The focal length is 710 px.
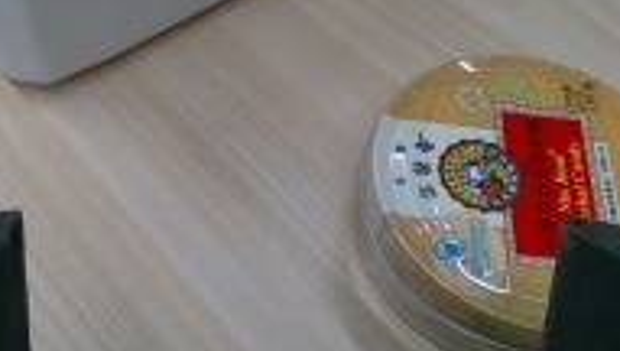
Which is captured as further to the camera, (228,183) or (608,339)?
(228,183)

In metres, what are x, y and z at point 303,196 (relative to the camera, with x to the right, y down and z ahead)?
(-0.002, 0.005, 0.175)

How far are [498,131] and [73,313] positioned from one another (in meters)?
0.102

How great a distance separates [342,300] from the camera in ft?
0.532

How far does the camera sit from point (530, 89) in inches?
6.71

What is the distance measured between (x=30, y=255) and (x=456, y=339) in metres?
0.095

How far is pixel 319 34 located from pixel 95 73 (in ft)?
0.212

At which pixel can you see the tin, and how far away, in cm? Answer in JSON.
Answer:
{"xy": [520, 190], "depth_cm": 15.5}

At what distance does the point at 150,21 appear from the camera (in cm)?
18.2

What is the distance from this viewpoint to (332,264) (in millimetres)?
166

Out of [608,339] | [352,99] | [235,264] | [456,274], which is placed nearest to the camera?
[608,339]

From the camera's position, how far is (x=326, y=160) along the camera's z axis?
0.598 ft

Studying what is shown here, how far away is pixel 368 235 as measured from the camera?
0.156m

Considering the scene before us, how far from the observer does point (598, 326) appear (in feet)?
0.301

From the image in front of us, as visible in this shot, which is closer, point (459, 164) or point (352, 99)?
point (459, 164)

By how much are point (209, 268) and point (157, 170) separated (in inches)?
1.16

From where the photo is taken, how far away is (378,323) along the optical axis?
0.527ft

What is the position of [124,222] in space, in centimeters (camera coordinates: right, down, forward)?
(-4.4, 1.1, 16.3)
